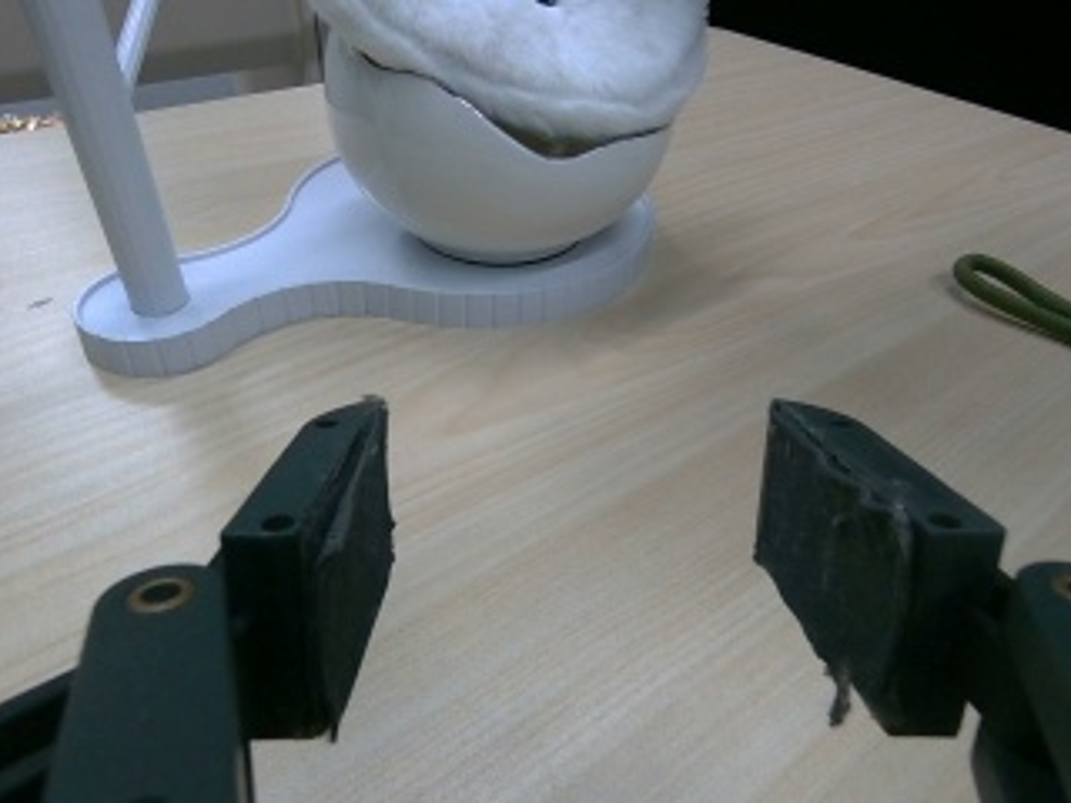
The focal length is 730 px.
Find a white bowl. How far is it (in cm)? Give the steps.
Position in the image: (497, 202)
Edge pixels: (332, 126), (621, 210)
Size in pixels = √((621 - 332)² + (210 - 126)²) = 301 px
True size ≈ 10.8 cm
Distance = focal length · true size / size in pixels = 730 · 10.8 / 301 = 26.2 cm
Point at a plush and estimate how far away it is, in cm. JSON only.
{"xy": [573, 68], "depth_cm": 23.2}
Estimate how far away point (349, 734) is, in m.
0.16
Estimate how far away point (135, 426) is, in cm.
23.0
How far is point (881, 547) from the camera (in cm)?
7.5
